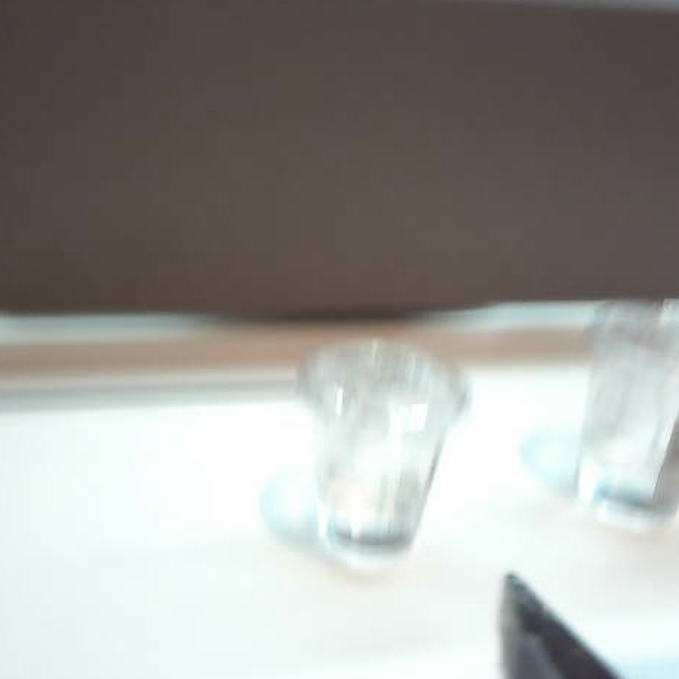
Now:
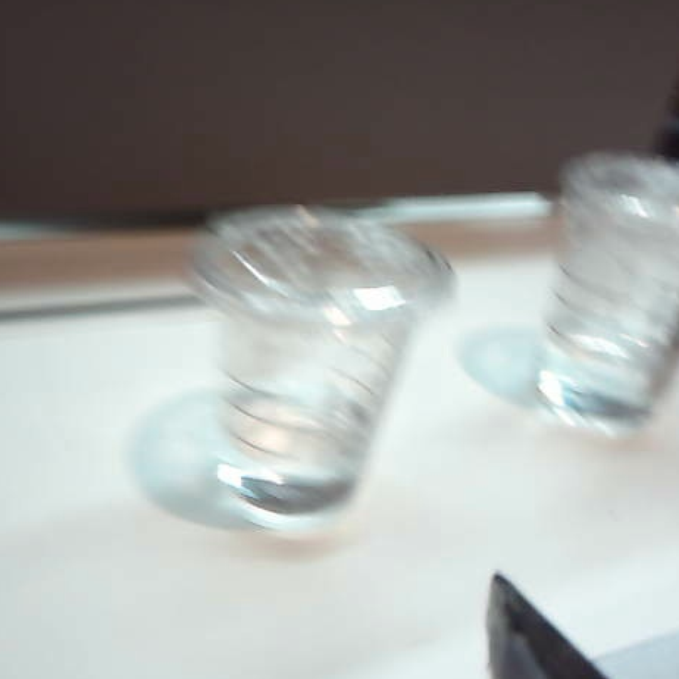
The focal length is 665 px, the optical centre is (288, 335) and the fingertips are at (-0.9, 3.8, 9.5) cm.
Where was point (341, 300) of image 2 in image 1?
[391, 409]
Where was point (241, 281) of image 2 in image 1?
[325, 390]
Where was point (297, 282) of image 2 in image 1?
[362, 395]
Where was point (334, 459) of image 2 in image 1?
[391, 516]
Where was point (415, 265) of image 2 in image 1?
[446, 385]
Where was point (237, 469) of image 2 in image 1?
[327, 518]
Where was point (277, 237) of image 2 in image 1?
[352, 361]
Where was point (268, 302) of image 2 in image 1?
[341, 407]
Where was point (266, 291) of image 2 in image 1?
[341, 400]
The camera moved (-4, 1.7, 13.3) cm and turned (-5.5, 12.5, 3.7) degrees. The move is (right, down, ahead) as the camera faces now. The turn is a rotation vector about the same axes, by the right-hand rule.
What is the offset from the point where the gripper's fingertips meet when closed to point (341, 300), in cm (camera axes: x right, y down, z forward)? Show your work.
In image 1: (391, 409)
Lens distortion: small
Without the rotation = (391, 409) rotated by (5.5, -12.5, -3.7) degrees = (247, 342)
Shift in x = 247 − 341 = -94 px
Pixels from centre = 247 − 288 = -41 px
Depth = (focal length × move right − pixels from centre × move ahead) / shift = (665 × (-4) − (-41) × 13.3) / (-94) = (-2660 − (-545.3)) / (-94) = -2114.7 / (-94) = 22.5 cm
Right of the camera = (x − centre x) × depth / focal length = (341 − 288) × 22.5 / 665 = 1.8 cm
Down from the camera = (y − centre y) × depth / focal length = (300 − 335) × 22.5 / 665 = -1.2 cm
From the fingertips = (right, down, depth) − fingertips = (1.8, -1.2, 22.5) − (-0.9, 3.8, 9.5) = (2.7, -5.0, 13.0) cm
Is that point where the fingertips would close? no
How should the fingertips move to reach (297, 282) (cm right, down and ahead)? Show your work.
In image 1: (362, 395)
Lens distortion: small
Without the rotation = (362, 395) rotated by (5.5, -12.5, -3.7) degrees = (218, 331)
Shift in x = 218 − 297 = -79 px
Pixels from centre = 218 − 288 = -70 px
Depth = (focal length × move right − pixels from centre × move ahead) / shift = (665 × (-4) − (-70) × 13.3) / (-79) = (-2660 − (-931)) / (-79) = -1729 / (-79) = 21.9 cm
Right of the camera = (x − centre x) × depth / focal length = (297 − 288) × 21.9 / 665 = 0.3 cm
Down from the camera = (y − centre y) × depth / focal length = (282 − 335) × 21.9 / 665 = -1.7 cm
From the fingertips = (right, down, depth) − fingertips = (0.3, -1.7, 21.9) − (-0.9, 3.8, 9.5) = (1.2, -5.5, 12.4) cm
Is that point where the fingertips would close? no
